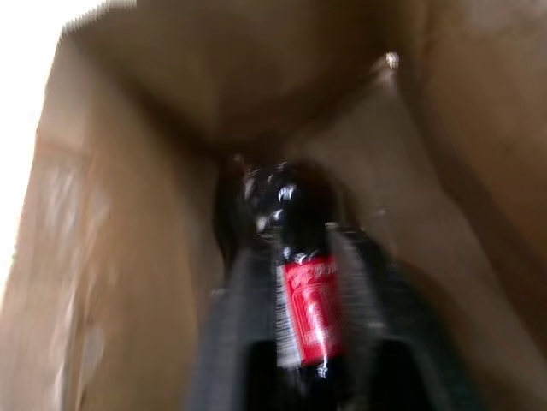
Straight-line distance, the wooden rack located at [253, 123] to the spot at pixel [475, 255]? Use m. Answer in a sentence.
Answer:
I'd need a view that shows the wooden rack, and this one doesn't.
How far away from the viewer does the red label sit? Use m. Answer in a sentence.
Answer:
The red label sits 0.092 m from the camera.
